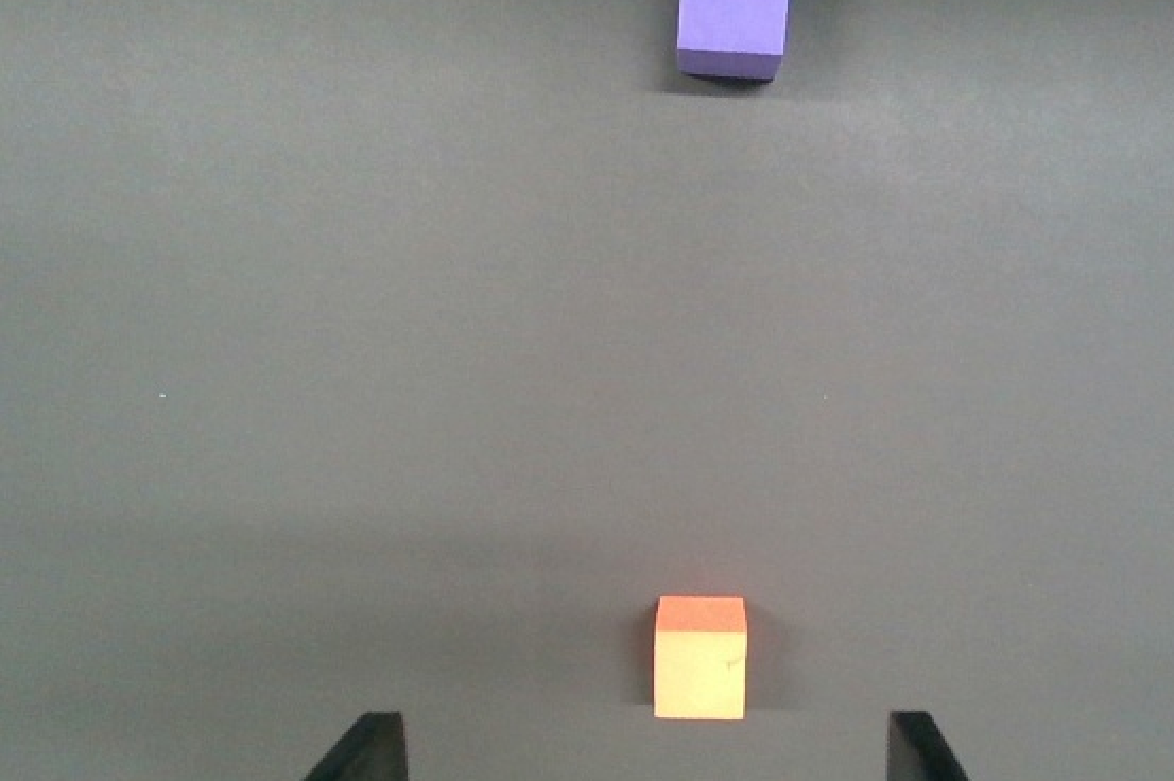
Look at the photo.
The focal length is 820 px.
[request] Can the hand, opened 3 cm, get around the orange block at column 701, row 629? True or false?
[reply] False.
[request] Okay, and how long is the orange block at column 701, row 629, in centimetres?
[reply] 8.2 cm.
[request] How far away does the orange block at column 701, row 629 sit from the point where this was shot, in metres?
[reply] 0.541 m.
